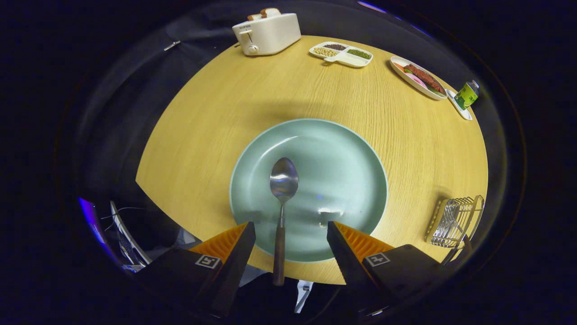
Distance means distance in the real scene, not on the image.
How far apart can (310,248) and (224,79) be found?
0.449m

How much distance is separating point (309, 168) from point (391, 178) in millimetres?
127

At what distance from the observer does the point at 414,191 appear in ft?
0.570

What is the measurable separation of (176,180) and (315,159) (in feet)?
0.856

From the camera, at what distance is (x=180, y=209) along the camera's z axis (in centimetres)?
21.0

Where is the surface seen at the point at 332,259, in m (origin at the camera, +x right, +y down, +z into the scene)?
(0.048, 0.126, 0.142)

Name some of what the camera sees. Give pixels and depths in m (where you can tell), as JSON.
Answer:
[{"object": "pale green plate", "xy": [351, 162], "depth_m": 0.192}, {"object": "metal spoon", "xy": [283, 183], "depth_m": 0.194}, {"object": "wire cutlery holder", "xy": [455, 220]}, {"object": "white toaster", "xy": [267, 34]}, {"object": "small green bottle", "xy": [467, 94]}]

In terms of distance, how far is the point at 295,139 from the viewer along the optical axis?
20.7 centimetres

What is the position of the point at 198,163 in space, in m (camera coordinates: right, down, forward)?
(-0.168, -0.011, 0.227)

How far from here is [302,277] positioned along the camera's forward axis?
165mm

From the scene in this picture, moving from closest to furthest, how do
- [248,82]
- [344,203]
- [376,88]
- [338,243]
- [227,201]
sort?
[338,243]
[344,203]
[227,201]
[376,88]
[248,82]

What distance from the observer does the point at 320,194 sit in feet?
0.619

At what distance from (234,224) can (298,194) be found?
0.112m

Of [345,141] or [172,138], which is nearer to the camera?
[345,141]

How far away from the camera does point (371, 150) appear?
17.2cm

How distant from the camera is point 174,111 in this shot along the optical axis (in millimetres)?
278

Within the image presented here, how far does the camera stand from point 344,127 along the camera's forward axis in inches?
7.16

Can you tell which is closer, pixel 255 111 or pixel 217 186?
pixel 217 186
